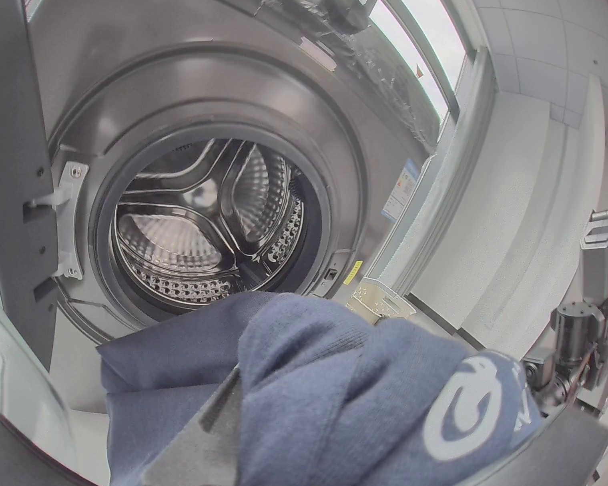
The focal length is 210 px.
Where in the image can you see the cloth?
(340, 397)

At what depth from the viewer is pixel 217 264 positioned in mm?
569

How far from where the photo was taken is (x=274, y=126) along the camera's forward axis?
0.203 metres

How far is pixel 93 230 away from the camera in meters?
0.145

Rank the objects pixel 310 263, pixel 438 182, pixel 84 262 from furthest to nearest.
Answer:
pixel 438 182 > pixel 310 263 > pixel 84 262

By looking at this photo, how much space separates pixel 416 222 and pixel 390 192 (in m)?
1.671

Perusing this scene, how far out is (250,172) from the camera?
0.511 metres

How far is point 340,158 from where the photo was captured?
26.8 cm

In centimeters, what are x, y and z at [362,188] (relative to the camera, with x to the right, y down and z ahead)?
(8.9, -8.2, 30.9)

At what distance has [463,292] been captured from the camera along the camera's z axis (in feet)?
6.206

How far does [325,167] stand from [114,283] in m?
0.298

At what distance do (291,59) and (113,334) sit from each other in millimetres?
408

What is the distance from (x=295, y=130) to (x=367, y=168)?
0.412 ft

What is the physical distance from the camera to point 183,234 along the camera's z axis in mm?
475

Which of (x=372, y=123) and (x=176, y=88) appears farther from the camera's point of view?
(x=372, y=123)

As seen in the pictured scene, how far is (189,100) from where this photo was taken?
149mm

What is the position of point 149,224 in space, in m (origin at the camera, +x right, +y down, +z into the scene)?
(-0.369, -0.047, 0.419)

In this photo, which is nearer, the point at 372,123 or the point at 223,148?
the point at 372,123
